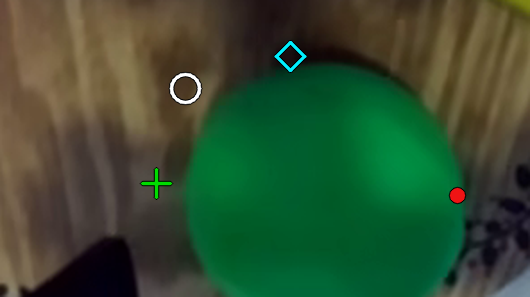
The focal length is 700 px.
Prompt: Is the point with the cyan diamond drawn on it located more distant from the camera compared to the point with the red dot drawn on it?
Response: Yes

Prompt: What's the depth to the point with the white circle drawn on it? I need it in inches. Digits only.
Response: 8.0

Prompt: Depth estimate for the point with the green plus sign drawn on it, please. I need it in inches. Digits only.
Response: 8.6

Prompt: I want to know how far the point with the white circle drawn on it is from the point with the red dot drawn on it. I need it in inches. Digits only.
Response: 3.4

